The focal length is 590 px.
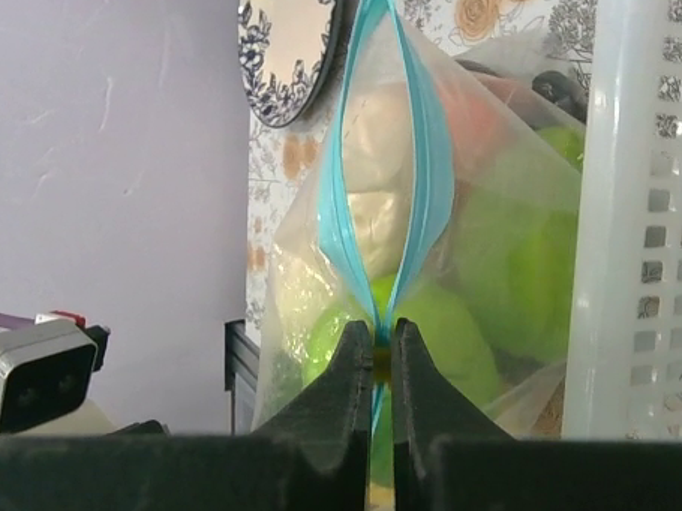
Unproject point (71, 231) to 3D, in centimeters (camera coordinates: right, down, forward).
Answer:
(-29.0, -2.6, 66.0)

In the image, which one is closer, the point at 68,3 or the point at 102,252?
the point at 68,3

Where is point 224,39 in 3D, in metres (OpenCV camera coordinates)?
(-0.133, -0.247, 0.687)

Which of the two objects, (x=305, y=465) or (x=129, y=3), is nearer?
(x=305, y=465)

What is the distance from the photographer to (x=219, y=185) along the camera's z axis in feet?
2.375

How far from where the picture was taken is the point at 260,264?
26.73 inches

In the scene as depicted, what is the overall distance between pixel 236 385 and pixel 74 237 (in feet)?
0.885

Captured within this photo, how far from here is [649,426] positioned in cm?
17.2

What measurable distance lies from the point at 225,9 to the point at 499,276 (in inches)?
23.26

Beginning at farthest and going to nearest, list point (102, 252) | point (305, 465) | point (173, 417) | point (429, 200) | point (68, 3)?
point (173, 417) → point (102, 252) → point (68, 3) → point (429, 200) → point (305, 465)

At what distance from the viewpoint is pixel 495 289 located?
0.197 m

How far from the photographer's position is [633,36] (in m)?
0.151

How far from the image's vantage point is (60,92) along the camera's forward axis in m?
0.625

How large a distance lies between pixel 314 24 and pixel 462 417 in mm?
484

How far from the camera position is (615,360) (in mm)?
166

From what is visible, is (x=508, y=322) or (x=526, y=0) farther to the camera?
(x=526, y=0)

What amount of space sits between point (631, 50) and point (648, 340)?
83 mm

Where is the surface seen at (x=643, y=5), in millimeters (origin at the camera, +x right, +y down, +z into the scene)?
(81, -67, 150)

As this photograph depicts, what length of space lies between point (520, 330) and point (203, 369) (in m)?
0.627

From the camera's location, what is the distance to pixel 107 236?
0.678 meters

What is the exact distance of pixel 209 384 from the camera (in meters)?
0.781

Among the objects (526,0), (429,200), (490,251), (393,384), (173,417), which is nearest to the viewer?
(393,384)
